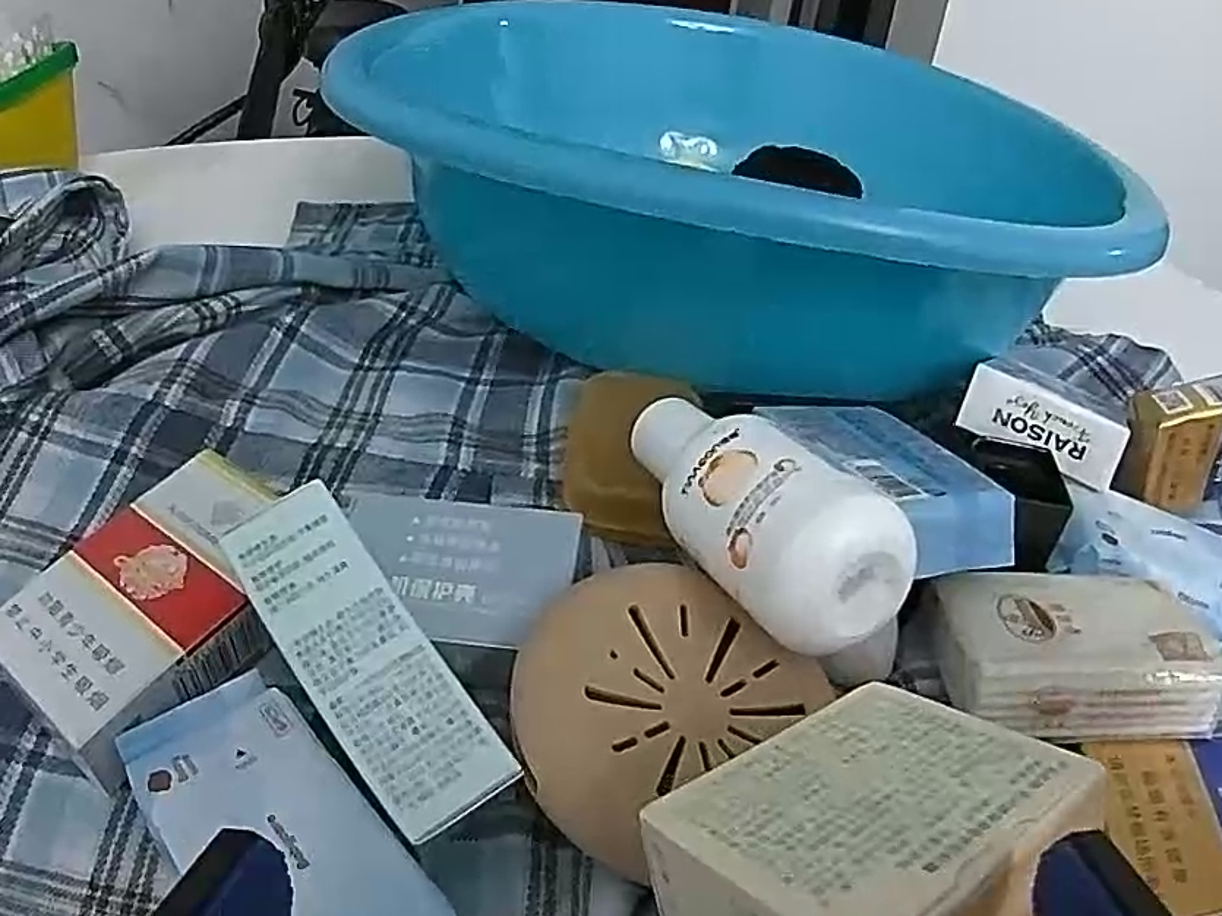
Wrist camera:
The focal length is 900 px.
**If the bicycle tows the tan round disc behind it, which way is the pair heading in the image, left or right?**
Left.

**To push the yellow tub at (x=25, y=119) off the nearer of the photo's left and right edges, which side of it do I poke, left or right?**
Right.

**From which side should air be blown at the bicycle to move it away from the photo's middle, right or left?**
Right.

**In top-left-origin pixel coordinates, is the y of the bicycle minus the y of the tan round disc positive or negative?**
Negative.

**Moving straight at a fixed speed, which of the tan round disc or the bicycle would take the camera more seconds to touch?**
The bicycle.

